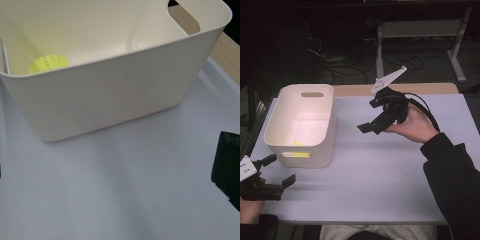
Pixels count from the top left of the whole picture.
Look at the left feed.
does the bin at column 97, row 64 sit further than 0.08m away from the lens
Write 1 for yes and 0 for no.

1

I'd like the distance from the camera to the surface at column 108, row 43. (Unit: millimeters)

414

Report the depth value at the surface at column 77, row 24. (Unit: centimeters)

36.1

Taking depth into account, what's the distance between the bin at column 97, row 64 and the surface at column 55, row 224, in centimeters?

19.2

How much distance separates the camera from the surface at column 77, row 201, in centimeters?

26.8

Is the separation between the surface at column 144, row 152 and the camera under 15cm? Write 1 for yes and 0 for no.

0

